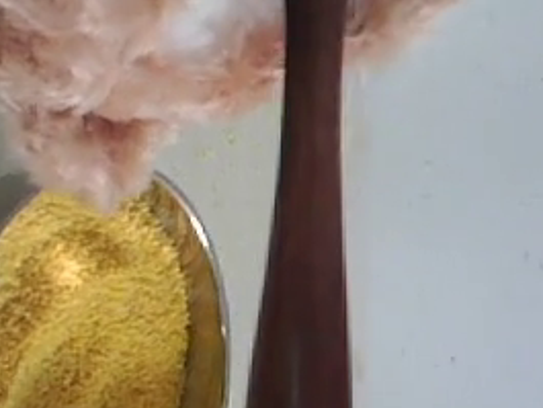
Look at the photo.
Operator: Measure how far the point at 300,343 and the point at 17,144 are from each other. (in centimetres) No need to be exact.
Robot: 14
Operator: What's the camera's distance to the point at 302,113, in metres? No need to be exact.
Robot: 0.11
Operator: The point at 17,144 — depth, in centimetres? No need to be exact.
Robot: 23
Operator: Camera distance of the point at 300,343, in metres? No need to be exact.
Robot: 0.11
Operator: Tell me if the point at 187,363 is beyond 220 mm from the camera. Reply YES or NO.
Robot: YES
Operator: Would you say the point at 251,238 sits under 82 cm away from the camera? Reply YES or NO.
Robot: YES
